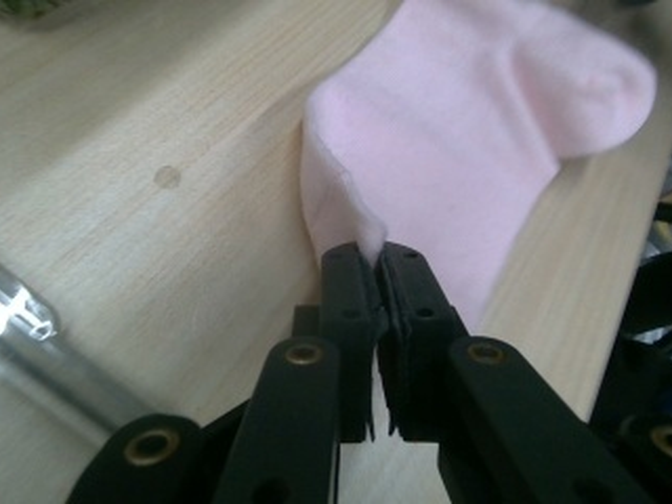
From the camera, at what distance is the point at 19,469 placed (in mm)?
86

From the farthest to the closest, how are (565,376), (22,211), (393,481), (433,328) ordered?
(565,376) → (393,481) → (22,211) → (433,328)

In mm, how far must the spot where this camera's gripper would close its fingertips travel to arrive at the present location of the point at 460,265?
48

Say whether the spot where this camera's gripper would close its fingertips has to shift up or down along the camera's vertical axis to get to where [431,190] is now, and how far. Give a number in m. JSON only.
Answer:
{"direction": "up", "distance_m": 0.027}

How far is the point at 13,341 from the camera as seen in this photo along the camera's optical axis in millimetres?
90

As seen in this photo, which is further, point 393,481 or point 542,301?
point 542,301

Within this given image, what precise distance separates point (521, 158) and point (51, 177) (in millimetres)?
152

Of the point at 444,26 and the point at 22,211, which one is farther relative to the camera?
the point at 444,26

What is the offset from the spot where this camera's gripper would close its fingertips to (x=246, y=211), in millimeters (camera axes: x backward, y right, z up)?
(-7, -31, 18)

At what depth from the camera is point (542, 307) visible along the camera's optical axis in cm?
16.1

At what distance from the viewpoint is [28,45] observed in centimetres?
10.6

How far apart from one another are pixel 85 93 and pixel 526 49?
0.511ft

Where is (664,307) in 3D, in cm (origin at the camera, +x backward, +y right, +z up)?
(-39.8, 28.5, -4.8)

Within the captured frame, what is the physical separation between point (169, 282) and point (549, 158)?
147mm

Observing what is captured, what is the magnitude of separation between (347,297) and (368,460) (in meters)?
0.061

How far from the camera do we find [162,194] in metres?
0.112

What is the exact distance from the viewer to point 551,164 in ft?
0.583

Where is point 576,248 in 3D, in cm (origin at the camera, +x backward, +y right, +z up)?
(-17.7, 9.3, 0.1)

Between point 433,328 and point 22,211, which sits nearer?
point 433,328

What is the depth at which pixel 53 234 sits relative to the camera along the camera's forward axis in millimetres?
99

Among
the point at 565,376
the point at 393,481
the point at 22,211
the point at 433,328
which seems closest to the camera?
the point at 433,328

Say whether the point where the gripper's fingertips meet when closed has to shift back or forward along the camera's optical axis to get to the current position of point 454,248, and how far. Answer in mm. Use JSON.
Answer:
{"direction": "forward", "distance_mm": 35}

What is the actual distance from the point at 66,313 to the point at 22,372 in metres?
0.014

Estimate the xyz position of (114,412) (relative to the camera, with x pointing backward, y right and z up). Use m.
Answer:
(-0.095, -0.047, -0.034)

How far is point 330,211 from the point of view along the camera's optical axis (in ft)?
0.335

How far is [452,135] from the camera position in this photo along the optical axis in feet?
0.519

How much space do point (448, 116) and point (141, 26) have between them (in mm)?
101
